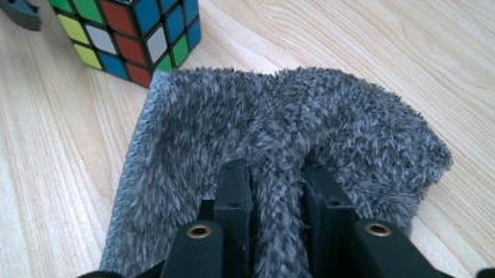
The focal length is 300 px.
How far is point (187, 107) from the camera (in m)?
0.108
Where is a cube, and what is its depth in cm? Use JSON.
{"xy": [133, 37], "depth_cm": 14.5}
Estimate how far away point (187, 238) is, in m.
0.065
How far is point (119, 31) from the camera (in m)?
0.146
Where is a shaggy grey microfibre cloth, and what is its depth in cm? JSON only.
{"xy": [223, 116], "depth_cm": 11.6}
